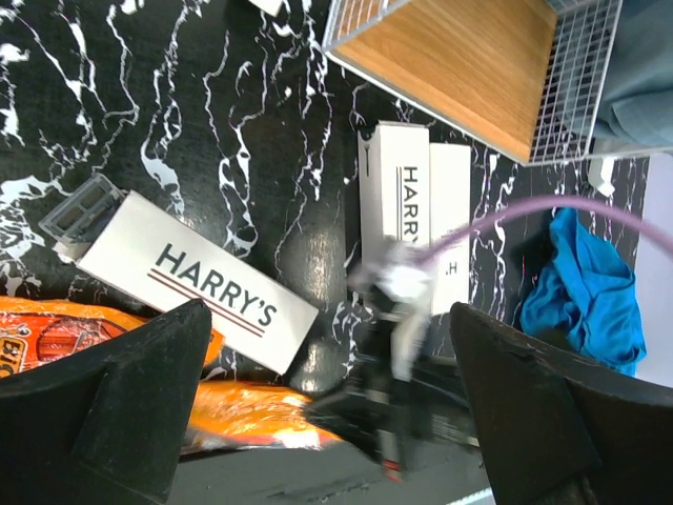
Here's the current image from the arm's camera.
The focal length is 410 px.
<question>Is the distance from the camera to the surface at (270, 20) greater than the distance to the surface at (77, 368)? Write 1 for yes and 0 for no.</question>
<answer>1</answer>
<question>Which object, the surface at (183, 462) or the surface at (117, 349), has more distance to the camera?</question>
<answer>The surface at (183, 462)</answer>
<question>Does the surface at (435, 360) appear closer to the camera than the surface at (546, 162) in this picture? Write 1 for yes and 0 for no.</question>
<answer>1</answer>
